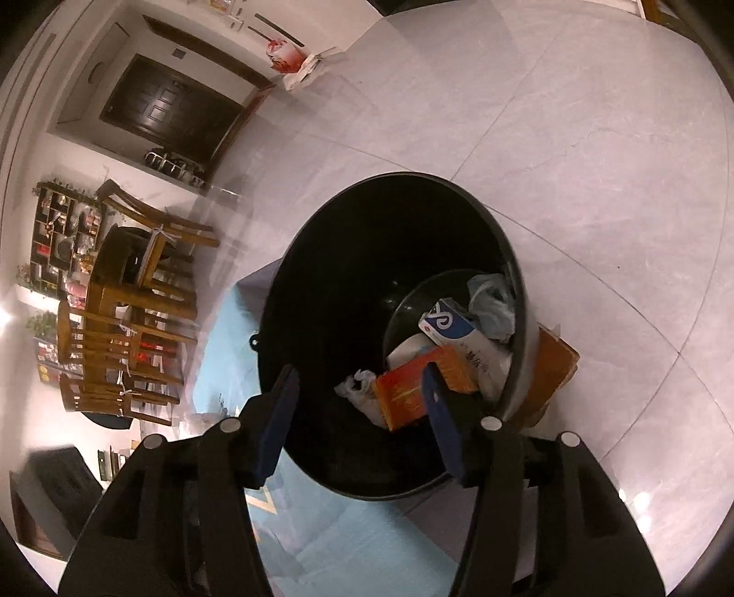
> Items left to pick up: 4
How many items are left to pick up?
4 items
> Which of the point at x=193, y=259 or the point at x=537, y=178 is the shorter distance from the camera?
point at x=537, y=178
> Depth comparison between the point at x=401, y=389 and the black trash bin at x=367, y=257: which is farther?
black trash bin at x=367, y=257
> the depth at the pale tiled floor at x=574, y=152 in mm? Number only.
395
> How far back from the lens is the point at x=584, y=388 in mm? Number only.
320
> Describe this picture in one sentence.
A gripper is held over a round black bin with some packaging and crumpled plastic inside, on a shiny tiled floor in a home with wooden chairs and a dark door in the background.
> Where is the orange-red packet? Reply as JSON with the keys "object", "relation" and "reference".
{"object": "orange-red packet", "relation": "in", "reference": "black bin"}
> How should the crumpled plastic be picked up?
Pinch it gently and lift.
